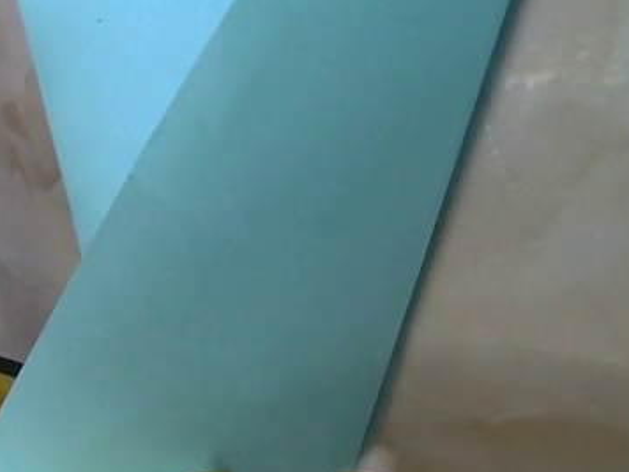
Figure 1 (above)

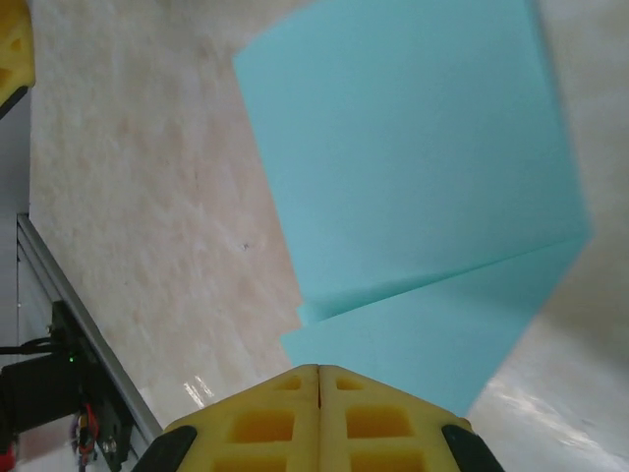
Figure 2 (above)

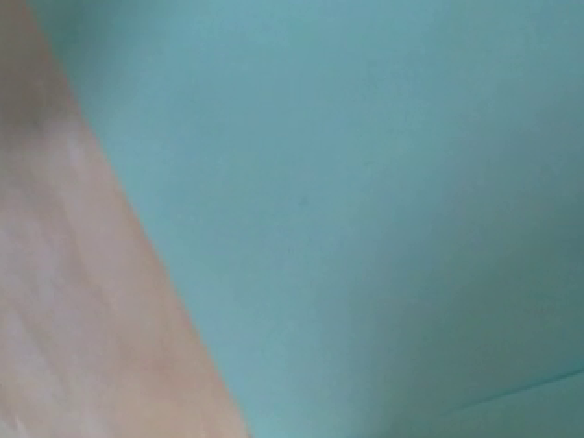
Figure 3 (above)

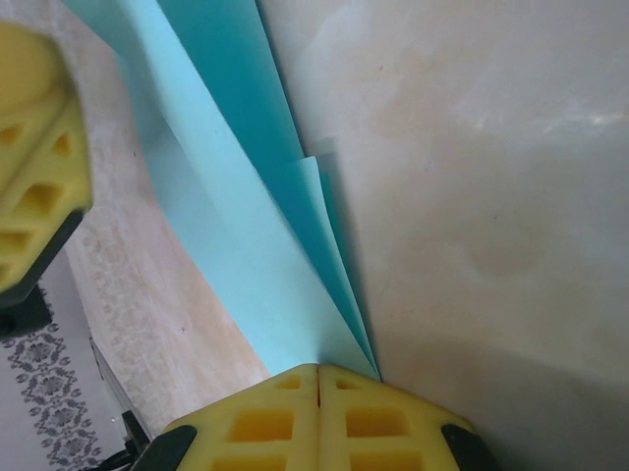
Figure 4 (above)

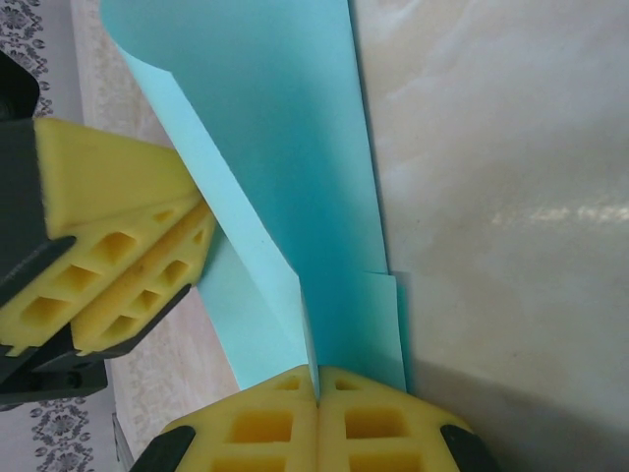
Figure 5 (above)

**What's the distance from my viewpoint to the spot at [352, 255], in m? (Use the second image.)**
0.153

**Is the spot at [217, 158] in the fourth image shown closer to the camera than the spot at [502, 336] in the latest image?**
no

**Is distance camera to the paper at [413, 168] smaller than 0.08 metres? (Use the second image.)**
no

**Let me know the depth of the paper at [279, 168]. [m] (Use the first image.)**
0.077

